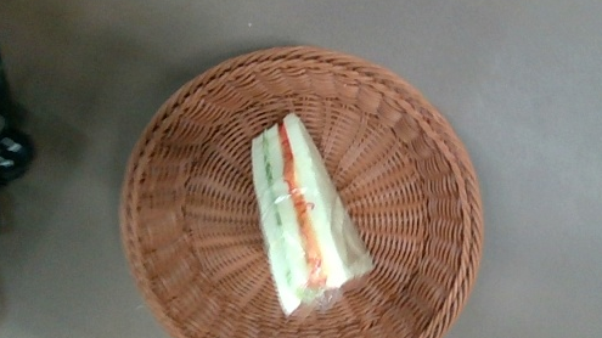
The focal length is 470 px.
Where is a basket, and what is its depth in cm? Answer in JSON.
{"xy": [189, 234], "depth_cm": 42.7}
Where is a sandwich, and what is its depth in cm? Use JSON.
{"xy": [299, 215], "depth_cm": 33.0}
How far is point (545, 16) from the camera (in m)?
0.39
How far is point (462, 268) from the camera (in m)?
0.38
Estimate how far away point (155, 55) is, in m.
0.41
